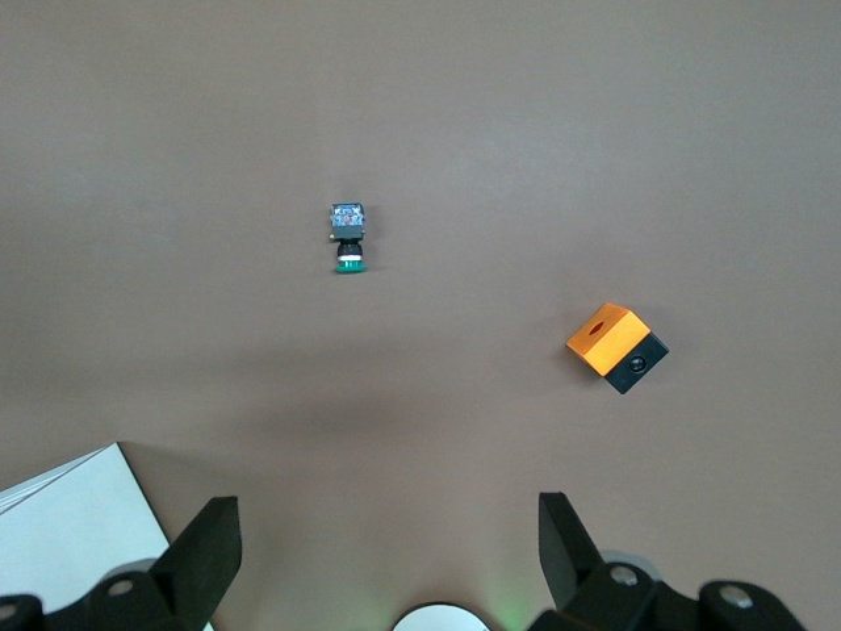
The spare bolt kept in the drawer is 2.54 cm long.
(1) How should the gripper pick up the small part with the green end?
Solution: Gently, by its sides
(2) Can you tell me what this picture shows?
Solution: A plain greyish-brown surface seen from above holds two small objects and some white sheets at the lower left, with dark gripper fingers at the bottom edge.
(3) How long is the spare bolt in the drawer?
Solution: 2.54 cm
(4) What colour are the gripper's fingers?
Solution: Black
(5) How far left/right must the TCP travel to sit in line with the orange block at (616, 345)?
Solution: 22.4 cm to the right.
